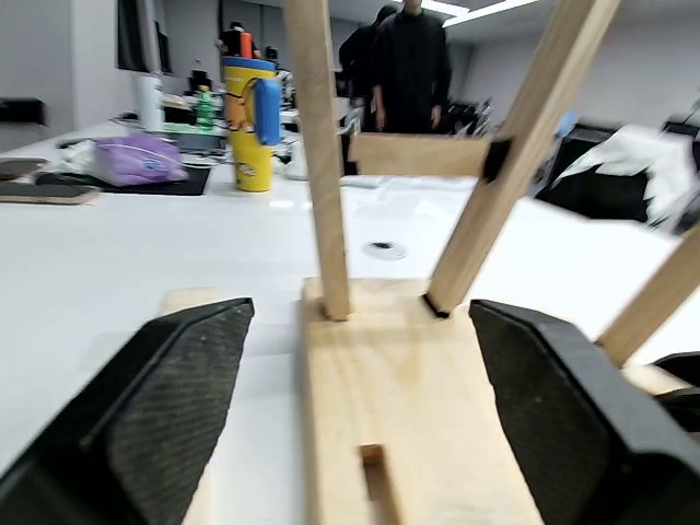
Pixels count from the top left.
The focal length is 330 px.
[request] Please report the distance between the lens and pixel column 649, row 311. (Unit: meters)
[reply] Approximately 0.22 m.
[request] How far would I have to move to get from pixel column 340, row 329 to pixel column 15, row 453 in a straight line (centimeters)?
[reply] Approximately 18 cm.
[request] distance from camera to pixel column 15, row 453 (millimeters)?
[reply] Approximately 152 mm.
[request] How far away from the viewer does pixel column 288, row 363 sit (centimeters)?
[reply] Approximately 23 cm.
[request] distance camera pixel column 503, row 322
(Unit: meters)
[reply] Approximately 0.08 m.
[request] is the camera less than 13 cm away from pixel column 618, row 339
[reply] No.
